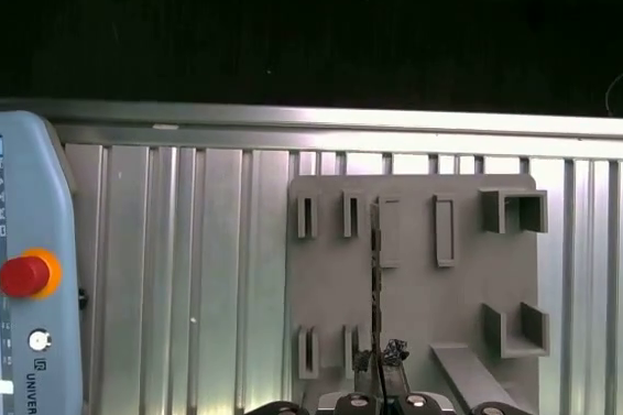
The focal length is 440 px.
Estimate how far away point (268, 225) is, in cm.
36.6
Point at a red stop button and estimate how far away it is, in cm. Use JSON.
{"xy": [24, 276], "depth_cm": 30.1}
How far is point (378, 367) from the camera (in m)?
0.152
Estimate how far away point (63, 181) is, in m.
0.326
